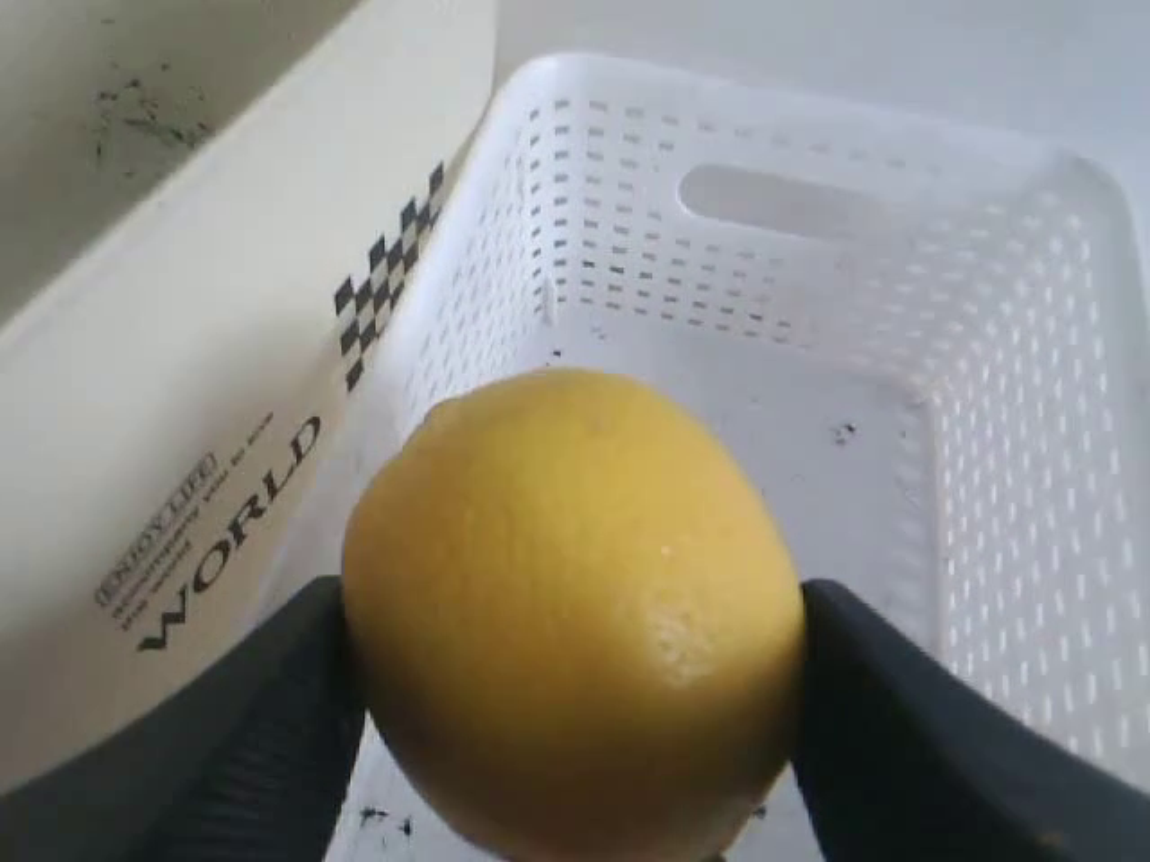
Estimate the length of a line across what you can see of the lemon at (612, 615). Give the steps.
True size ~ 5.3 cm
Edge pixels: (347, 615), (802, 615)
Size in pixels = 802 - 347 = 455 px
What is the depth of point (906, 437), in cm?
26.3
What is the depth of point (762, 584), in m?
0.099
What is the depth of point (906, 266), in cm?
24.1
